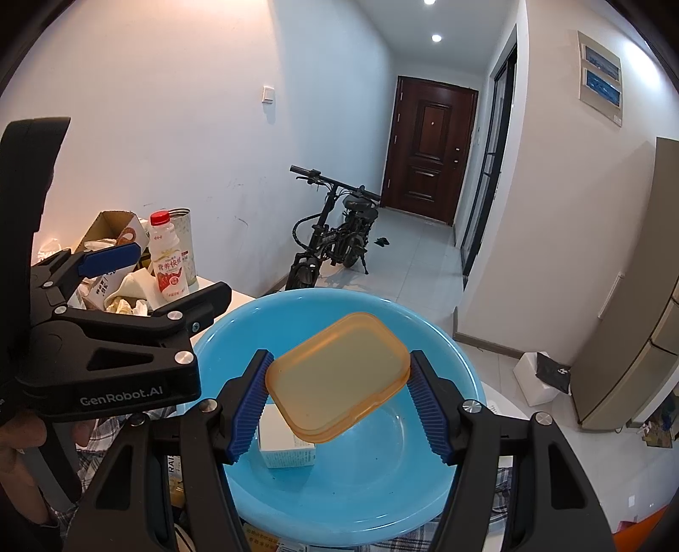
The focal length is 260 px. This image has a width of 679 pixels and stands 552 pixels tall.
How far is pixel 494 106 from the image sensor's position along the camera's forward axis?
5.889ft

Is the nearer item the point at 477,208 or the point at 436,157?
the point at 477,208

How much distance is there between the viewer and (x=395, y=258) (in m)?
2.456

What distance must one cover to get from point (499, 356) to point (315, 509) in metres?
1.645

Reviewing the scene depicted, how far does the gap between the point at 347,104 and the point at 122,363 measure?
2.355 metres

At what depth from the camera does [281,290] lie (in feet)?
5.850

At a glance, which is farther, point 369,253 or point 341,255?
point 369,253

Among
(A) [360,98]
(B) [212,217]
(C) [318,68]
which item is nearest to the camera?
(B) [212,217]

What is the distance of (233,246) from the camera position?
1.237 metres

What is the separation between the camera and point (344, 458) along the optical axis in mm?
262

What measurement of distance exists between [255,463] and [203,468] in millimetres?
252

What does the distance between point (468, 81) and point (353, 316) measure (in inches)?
159.66

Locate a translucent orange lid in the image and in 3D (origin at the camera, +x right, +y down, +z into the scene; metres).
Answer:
[340,378], at (0.000, 0.037, 0.099)

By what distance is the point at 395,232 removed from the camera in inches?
119.61

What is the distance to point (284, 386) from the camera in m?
0.098

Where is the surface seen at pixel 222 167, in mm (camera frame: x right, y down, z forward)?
(-514, -524, 982)

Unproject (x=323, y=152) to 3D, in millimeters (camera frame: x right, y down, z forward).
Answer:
(-120, -999, 1769)

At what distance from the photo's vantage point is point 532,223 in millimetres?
1033
